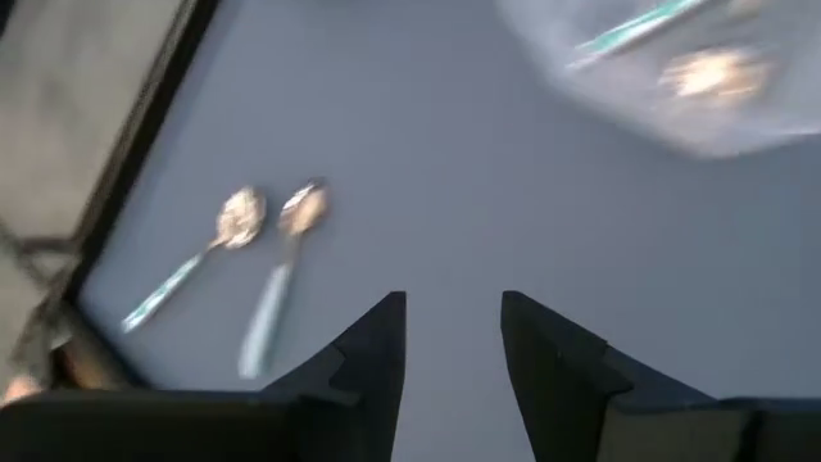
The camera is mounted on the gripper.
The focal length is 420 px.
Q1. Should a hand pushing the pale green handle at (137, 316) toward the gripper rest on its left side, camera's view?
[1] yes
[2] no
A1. 1

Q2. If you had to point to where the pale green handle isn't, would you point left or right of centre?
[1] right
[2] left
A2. 1

